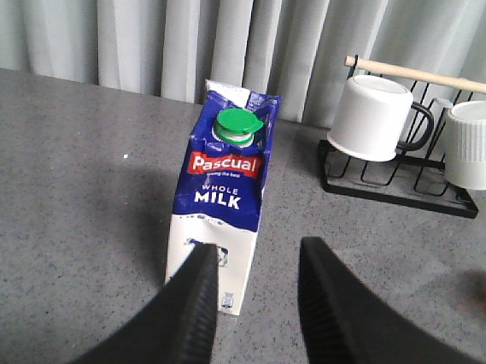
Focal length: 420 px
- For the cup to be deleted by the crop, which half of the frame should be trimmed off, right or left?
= right
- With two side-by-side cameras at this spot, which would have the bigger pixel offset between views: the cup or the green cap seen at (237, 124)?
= the green cap
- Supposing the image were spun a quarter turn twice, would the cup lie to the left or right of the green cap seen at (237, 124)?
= left
